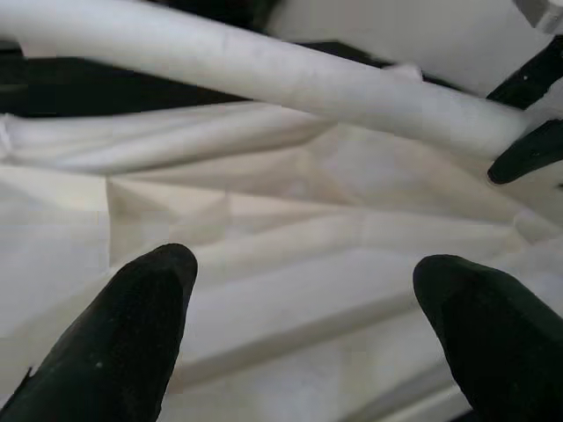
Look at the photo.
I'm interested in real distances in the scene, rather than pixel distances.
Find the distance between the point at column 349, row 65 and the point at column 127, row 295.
16.0 centimeters
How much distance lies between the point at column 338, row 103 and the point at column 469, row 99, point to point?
7.4 centimeters
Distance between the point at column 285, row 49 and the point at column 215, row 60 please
3.7 centimeters
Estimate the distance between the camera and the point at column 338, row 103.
19.0 centimeters
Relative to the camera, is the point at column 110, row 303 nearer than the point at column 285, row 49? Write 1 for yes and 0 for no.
1
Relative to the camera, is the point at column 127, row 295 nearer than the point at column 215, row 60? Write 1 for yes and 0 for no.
1
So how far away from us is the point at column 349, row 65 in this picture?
18.4 centimeters
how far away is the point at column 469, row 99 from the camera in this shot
19.6 centimeters
